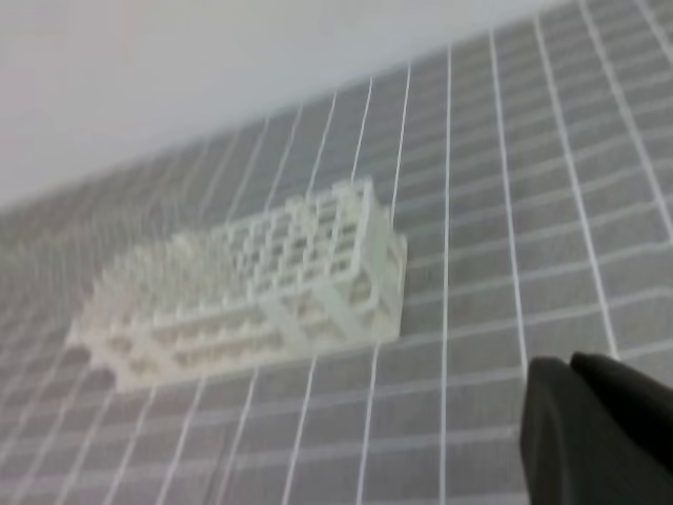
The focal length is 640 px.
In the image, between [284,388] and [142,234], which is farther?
[142,234]

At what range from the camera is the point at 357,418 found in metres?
0.389

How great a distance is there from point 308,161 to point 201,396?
29.5cm

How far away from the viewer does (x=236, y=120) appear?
833 mm

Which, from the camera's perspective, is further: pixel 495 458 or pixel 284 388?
pixel 284 388

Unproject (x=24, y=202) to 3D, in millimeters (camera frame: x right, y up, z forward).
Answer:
(-455, 103, 976)

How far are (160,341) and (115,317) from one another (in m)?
0.046

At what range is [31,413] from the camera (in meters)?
0.553

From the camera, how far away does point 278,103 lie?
0.809 m

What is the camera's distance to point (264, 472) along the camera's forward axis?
1.282 feet

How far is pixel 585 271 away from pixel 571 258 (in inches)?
0.63

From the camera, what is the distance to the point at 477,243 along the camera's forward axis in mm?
455

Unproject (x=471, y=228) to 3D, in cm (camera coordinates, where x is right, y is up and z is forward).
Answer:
(10.8, 3.0, 47.0)

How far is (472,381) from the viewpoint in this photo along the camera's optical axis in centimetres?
37.0

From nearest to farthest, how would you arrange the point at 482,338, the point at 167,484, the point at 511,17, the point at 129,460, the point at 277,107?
the point at 482,338
the point at 167,484
the point at 129,460
the point at 511,17
the point at 277,107

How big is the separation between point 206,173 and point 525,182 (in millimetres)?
408

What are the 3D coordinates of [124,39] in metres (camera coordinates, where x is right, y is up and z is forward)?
(-0.239, 0.276, 0.770)

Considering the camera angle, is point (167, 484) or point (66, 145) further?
point (66, 145)

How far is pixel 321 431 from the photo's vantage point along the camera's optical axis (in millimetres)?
394

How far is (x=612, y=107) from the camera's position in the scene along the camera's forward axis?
0.503 m

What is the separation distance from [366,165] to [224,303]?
249 millimetres

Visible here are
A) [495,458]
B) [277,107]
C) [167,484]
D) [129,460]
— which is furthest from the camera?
[277,107]

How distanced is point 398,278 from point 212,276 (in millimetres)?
132
